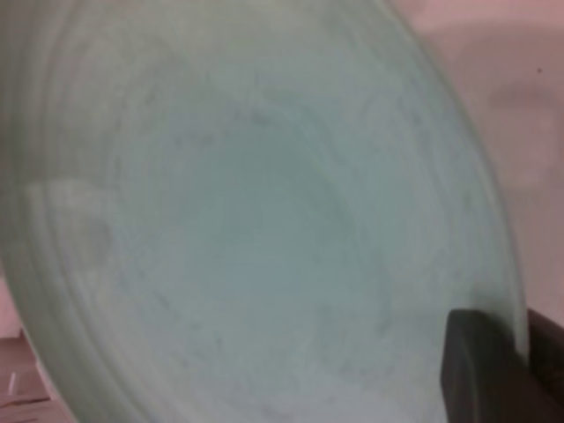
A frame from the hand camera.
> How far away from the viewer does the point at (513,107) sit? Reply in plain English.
In camera coordinates, the point at (513,107) has a depth of 8.3 inches.
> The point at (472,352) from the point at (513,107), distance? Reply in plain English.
A string stretched from the point at (472,352) to the point at (513,107) would measure 5.5 inches.
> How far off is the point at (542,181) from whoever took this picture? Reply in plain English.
The z-distance from the camera to the point at (542,181) is 7.9 inches.
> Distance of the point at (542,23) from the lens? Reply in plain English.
The distance from the camera to the point at (542,23) is 8.1 inches.
